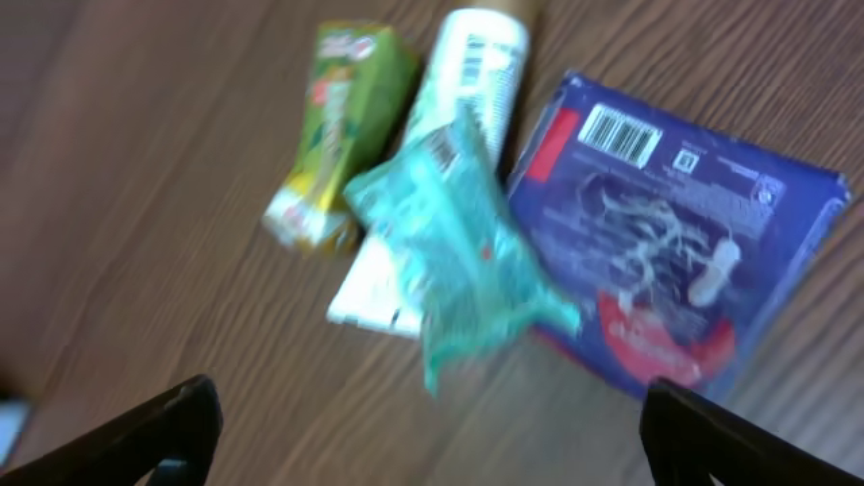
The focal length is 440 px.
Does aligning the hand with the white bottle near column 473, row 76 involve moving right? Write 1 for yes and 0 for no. 1
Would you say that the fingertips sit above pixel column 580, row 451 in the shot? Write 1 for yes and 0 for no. 1.
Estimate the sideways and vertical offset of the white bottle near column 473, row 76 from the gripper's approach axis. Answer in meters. The in-plane displacement from the gripper axis to the white bottle near column 473, row 76 amounts to 0.022 meters to the right and 0.054 meters up.
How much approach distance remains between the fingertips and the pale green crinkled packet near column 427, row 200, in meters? Moving straight along its axis, the tool tip reaches the level of the pale green crinkled packet near column 427, row 200 after 0.131 meters.
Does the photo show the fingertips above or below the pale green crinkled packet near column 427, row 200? In the photo, the fingertips are below the pale green crinkled packet near column 427, row 200.
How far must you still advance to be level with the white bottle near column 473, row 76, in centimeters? In the pointing direction, the distance still to close between the jaws and the white bottle near column 473, row 76 is 17.2 centimeters.
